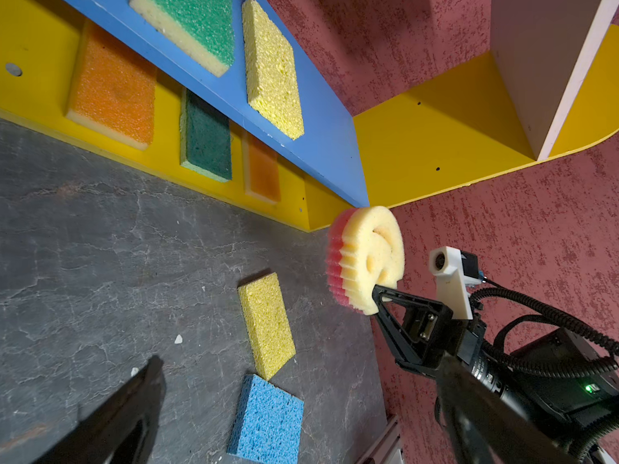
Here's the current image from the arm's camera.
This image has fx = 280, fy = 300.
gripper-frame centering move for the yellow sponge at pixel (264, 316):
1.9in to the left / 8.1in down
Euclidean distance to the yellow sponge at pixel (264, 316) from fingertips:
12.3in
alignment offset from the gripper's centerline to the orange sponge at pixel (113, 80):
7.0in to the left / 3.1in up
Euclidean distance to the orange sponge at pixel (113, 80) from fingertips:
12.0in
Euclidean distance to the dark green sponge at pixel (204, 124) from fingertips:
13.3in
